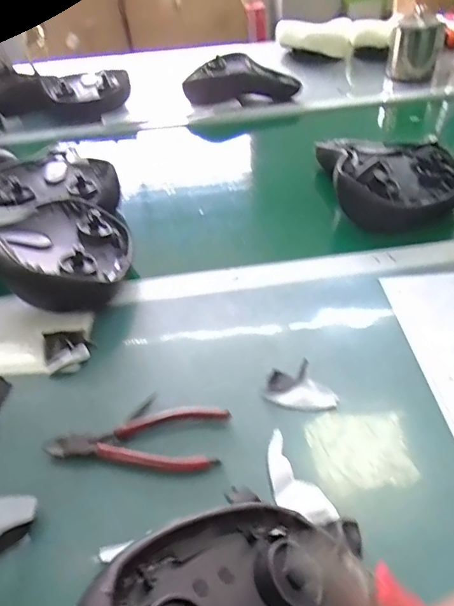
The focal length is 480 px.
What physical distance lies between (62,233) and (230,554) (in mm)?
449

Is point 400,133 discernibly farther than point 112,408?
Yes

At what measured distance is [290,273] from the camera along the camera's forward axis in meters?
0.609

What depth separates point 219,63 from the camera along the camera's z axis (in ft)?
3.686

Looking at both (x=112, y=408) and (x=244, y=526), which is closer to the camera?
(x=244, y=526)

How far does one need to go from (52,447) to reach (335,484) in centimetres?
24.5

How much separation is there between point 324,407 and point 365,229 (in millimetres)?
322

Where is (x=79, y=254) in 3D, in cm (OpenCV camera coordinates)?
(-16.6, -5.4, 53.9)

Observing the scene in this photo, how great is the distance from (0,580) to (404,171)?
677 millimetres

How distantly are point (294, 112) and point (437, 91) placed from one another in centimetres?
34.4

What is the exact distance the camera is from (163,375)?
1.571 ft

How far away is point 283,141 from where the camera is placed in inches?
42.85

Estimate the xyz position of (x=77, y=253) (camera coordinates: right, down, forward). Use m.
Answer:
(-0.166, -0.055, 0.537)

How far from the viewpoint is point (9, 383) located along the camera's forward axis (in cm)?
49.3

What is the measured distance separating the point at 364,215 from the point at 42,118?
77.5 centimetres

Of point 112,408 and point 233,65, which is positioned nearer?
point 112,408

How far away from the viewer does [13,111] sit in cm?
106.3

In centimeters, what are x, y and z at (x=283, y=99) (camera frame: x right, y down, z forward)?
(12.4, -44.2, 104.8)

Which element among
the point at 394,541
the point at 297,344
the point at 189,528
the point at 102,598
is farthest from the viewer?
the point at 297,344

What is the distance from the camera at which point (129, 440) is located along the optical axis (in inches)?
16.78

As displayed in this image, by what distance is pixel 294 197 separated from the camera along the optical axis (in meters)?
1.146

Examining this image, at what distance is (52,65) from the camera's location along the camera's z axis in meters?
1.212

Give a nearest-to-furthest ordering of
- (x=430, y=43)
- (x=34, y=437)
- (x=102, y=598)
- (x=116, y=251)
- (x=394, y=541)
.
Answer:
(x=102, y=598) < (x=394, y=541) < (x=34, y=437) < (x=116, y=251) < (x=430, y=43)
